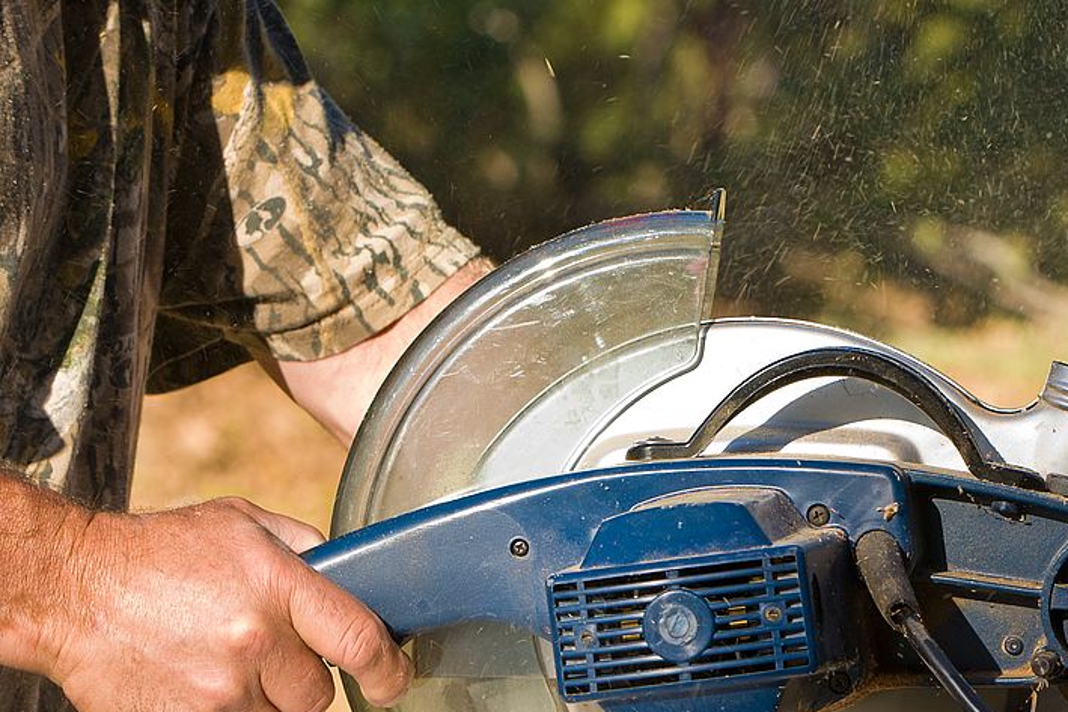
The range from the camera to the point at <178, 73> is 150cm.
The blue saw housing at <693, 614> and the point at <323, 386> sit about 63cm from each other.
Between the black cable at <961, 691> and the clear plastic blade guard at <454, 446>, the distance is 31cm.
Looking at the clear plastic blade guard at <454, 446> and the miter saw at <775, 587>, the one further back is the clear plastic blade guard.
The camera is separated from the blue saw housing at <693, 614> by 100cm.
